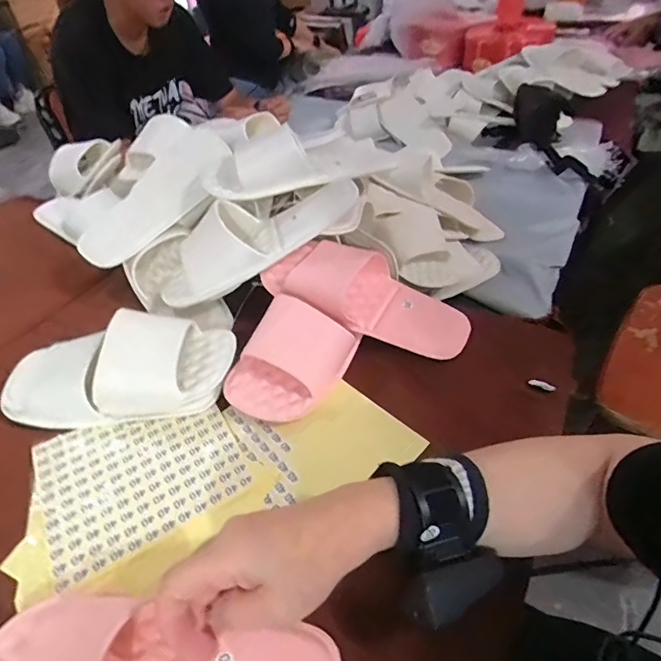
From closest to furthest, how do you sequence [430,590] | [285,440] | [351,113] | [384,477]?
[430,590]
[384,477]
[285,440]
[351,113]

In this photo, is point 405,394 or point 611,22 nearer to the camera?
point 405,394

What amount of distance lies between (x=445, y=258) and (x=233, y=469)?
0.43m

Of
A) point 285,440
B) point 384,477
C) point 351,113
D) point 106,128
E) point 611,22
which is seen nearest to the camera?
point 384,477

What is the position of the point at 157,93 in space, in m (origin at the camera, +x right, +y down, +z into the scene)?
(-0.521, -0.713, 1.409)

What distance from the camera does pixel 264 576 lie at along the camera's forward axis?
261 millimetres

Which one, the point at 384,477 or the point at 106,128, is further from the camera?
the point at 106,128

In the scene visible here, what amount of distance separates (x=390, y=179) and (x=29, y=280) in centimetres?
55.4

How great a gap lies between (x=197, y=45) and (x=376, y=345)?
158.4 cm

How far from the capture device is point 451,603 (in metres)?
0.28

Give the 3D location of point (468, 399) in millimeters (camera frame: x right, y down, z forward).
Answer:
(135, 67, 458)

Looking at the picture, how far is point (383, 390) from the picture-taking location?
471 millimetres

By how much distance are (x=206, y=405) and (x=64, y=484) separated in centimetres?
13.9

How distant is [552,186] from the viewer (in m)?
0.95

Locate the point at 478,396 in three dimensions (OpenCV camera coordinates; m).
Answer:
(0.145, 0.065, 0.457)

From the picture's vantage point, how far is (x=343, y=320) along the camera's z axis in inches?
19.65

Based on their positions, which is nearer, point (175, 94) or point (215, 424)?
point (215, 424)

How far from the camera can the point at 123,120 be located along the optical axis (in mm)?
1327

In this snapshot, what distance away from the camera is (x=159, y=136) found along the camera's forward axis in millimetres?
718

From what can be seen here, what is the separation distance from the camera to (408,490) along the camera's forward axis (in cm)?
29.9

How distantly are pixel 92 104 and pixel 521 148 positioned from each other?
3.732 ft

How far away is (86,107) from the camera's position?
1.30 meters

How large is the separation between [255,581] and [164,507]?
0.16 m
